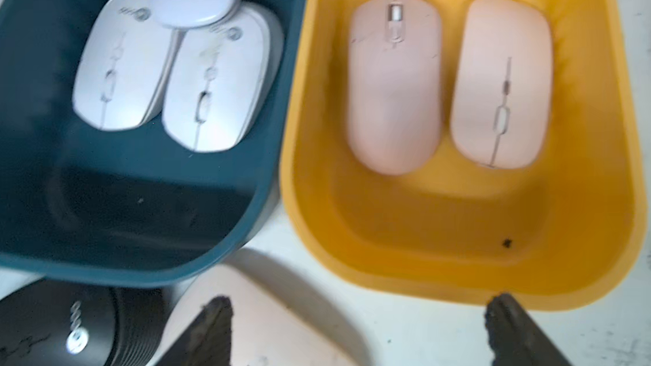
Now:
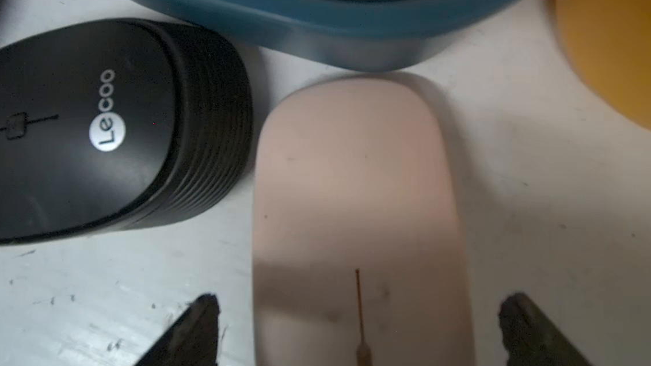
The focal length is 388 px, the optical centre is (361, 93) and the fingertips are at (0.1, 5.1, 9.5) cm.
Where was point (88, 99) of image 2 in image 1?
[65, 324]
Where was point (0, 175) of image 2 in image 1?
out of view
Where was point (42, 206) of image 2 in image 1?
out of view
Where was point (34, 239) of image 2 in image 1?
out of view
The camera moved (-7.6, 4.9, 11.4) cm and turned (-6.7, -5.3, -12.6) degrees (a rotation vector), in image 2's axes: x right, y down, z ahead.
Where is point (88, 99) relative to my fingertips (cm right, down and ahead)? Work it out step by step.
In image 1: (65, 324)
Lens distortion: small, but non-square pixels can throw off triangulation
Estimated depth ≈ 10.4 cm
Right of the camera = (x − centre x) × depth / focal length = (88 − 361) × 10.4 / 388 = -7.3 cm
Down from the camera = (y − centre y) × depth / focal length = (99 − 93) × 10.4 / 388 = 0.2 cm
Offset = (right, down, depth) − fingertips = (-7.3, 0.2, 10.4) − (0.1, 5.1, 9.5) = (-7.4, -4.9, 0.9) cm
Would the fingertips close on that exact spot? no
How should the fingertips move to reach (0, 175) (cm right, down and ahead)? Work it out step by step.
In image 1: out of view, so can't triangulate
Estimated depth ≈ 10.6 cm
Right of the camera = (x − centre x) × depth / focal length = (0 − 361) × 10.6 / 388 = -9.9 cm
Down from the camera = (y − centre y) × depth / focal length = (175 − 93) × 10.6 / 388 = 2.2 cm
Offset = (right, down, depth) − fingertips = (-9.9, 2.2, 10.6) − (0.1, 5.1, 9.5) = (-10.0, -2.9, 1.1) cm
Would the fingertips close on that exact spot? no
